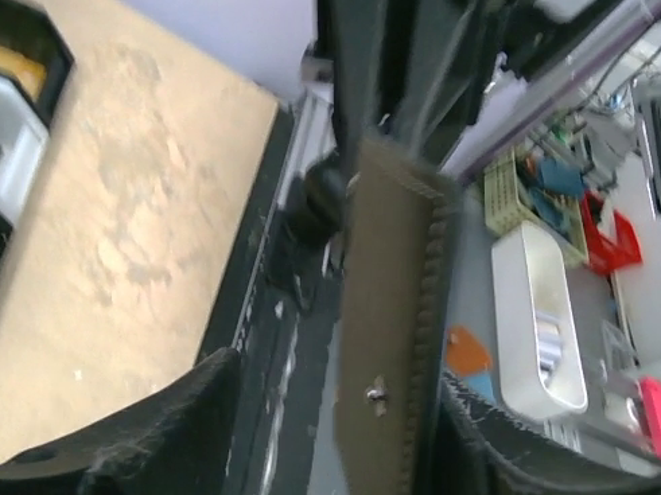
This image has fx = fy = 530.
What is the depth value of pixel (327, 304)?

67.2cm

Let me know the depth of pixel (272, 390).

56.7cm

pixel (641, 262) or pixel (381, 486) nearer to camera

pixel (381, 486)

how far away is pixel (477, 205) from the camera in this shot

100.2cm

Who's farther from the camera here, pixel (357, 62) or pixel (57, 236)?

pixel (57, 236)

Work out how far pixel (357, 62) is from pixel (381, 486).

12.0cm

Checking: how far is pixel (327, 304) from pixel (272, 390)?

14.6cm

